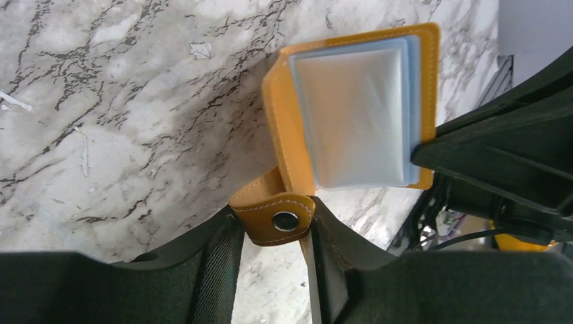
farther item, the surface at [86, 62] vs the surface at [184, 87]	the surface at [184, 87]
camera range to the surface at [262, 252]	195 millimetres
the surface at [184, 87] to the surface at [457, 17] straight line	358 millimetres
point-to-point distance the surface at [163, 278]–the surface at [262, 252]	150 millimetres
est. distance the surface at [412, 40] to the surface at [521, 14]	495 millimetres
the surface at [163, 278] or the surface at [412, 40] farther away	the surface at [412, 40]
